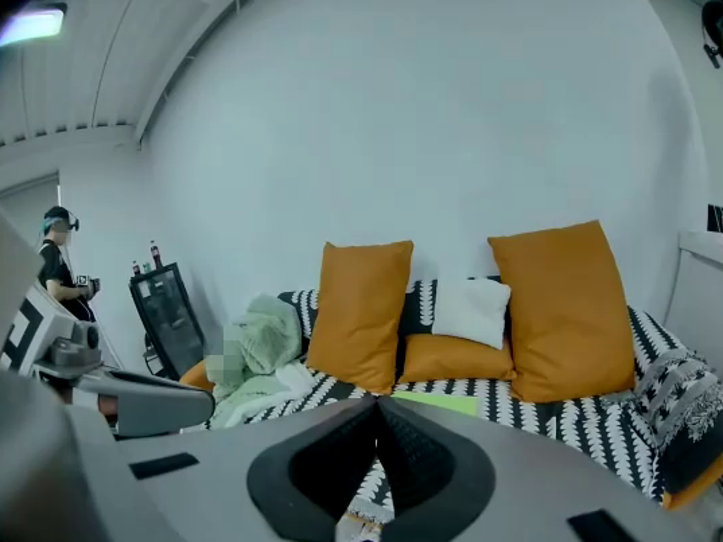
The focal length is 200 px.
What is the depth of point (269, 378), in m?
0.74
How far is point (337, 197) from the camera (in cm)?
77.6
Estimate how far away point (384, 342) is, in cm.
64.8
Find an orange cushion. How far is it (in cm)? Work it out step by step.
Location: (362, 280)
Edge pixels: (349, 382), (368, 246)
Apparent size = √((368 − 349)² + (382 − 246)²) = 137 px
Actual size ≈ 47.6 cm
Depth = focal length × actual size / apparent size = 200 × 47.6 / 137 = 69.5 cm
